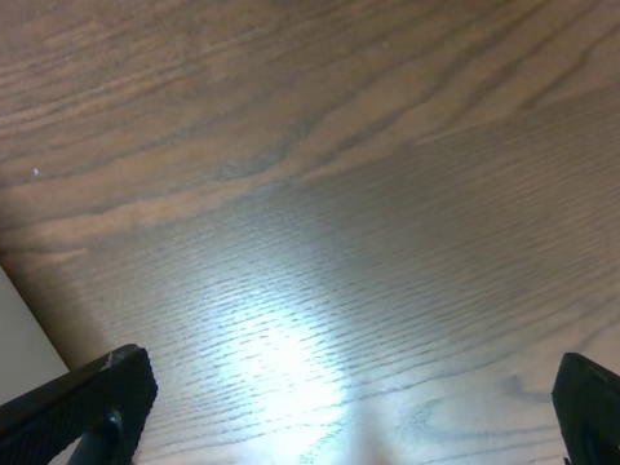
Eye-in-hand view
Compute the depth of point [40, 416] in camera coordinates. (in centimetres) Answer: It's roughly 7 centimetres from the lens.
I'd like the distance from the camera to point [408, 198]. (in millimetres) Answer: Around 260 millimetres.
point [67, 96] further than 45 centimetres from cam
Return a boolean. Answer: false
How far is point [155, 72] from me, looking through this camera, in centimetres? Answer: About 25 centimetres from the camera.
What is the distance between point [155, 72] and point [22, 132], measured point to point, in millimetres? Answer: I get 86 millimetres.
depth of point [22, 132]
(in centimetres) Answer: The camera is 26 centimetres from point [22, 132].
